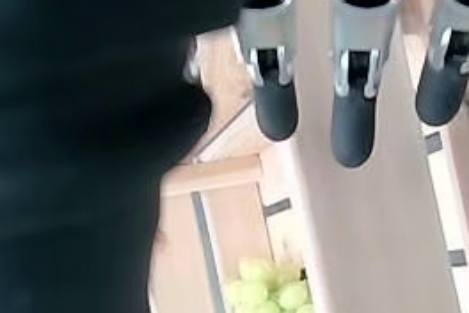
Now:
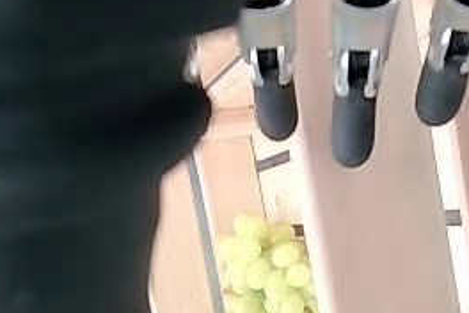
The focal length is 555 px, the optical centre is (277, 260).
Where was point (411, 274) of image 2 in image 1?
out of view
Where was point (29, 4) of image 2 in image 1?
on the gripper
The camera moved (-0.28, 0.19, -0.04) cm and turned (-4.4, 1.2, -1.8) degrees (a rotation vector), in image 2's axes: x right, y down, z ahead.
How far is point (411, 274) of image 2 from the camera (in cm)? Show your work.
In image 1: out of view, so can't triangulate
Depth ≈ 18.9 cm
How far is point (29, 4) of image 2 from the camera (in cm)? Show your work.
In image 1: it moves with the camera, so can't triangulate
Depth ≈ 4.4 cm
